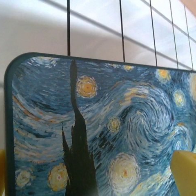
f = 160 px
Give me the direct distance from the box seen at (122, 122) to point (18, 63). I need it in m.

About 0.067 m, straight-line.

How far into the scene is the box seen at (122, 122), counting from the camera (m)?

It's 0.100 m away.

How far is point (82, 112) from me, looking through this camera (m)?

About 0.086 m from the camera.

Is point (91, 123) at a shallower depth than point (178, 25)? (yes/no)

yes

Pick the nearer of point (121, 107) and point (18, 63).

Point (18, 63) is the nearer one.

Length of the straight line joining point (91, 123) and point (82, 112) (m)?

It's about 0.007 m.

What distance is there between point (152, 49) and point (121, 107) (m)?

They're about 0.254 m apart.

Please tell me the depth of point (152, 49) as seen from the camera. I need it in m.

Close to 0.316 m.

